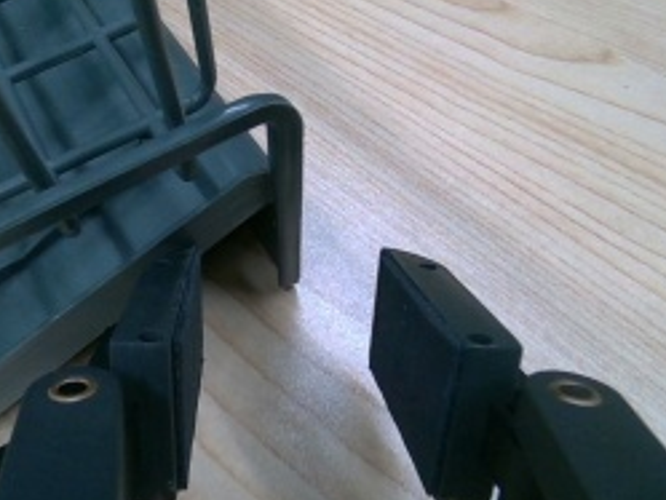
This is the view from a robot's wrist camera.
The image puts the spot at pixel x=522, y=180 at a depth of 15.5 centimeters.
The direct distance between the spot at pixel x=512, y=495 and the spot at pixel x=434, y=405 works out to 1.3 centimeters.
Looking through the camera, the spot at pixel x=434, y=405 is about 7.7 centimeters away.
